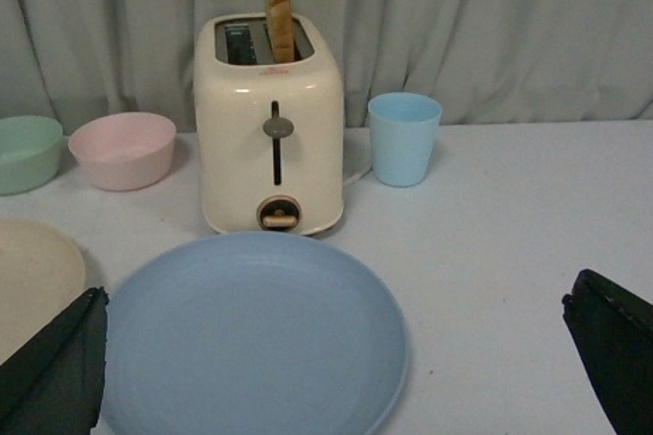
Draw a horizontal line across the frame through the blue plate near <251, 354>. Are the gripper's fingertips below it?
No.
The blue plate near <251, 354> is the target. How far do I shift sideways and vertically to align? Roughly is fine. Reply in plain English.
Needs 21 millimeters left and 262 millimeters down to point at the blue plate near <251, 354>.
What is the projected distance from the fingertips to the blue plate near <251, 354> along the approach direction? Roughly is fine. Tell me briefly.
The blue plate near <251, 354>: 215 millimeters.
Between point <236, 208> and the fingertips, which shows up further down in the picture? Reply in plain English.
In the picture, the fingertips appear further down.
